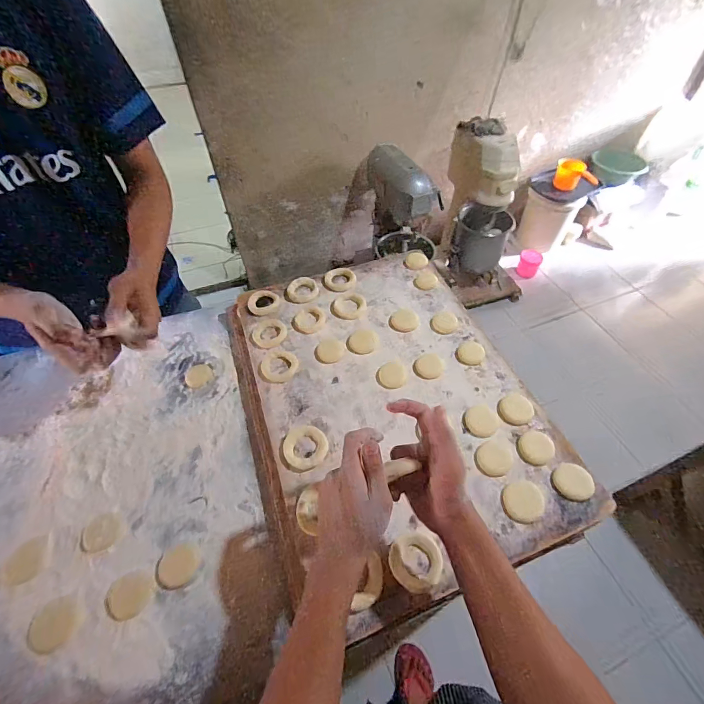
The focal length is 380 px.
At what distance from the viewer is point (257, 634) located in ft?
1.539

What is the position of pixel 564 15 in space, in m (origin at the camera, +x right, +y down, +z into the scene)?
(0.891, -1.407, 1.503)

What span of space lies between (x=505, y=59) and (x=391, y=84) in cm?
48.7

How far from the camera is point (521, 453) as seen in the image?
0.554 metres

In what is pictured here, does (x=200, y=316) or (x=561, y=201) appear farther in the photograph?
(x=561, y=201)

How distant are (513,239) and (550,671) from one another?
2.296 metres

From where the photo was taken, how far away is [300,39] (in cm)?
145.2

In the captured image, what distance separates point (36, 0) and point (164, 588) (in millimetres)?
841

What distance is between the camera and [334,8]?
1.415 meters

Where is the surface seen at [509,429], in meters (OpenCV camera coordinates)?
(0.244, 0.119, 0.576)

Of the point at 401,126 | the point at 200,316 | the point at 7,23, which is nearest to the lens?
the point at 7,23

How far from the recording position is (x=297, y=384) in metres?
0.637

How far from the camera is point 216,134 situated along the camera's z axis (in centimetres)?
153.4

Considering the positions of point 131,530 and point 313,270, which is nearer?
point 131,530

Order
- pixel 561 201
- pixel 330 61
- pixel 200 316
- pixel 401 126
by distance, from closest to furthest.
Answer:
pixel 200 316
pixel 330 61
pixel 401 126
pixel 561 201

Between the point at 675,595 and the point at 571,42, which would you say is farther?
the point at 571,42

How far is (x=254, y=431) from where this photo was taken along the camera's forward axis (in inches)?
24.64

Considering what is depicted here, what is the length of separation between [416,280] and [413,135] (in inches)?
52.55

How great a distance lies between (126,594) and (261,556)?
0.172 meters

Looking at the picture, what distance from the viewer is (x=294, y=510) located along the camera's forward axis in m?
0.513

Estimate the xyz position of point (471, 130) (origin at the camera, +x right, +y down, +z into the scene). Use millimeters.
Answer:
(479, -890, 1465)

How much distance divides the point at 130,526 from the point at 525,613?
50.9 cm

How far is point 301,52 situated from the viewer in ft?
4.860
